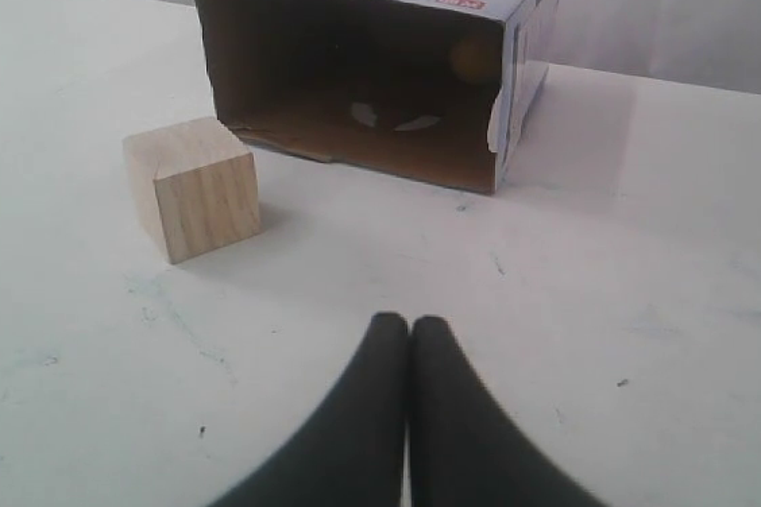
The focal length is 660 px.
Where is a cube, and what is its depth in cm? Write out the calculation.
Position in the image: (190, 170)
Edges: (180, 124), (211, 250)
Size in pixels = √((211 - 180)² + (250 - 124)²) = 130 px
Physical size ≈ 8.2 cm
Depth = focal length × physical size / size in pixels = 660 × 8.2 / 130 = 41.6 cm
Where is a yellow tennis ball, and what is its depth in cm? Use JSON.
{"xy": [470, 49], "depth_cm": 64.9}
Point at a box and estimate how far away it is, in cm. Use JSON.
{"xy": [382, 49], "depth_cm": 68.7}
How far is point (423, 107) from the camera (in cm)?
59.8
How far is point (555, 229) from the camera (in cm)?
45.2
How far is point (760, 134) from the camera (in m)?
0.59
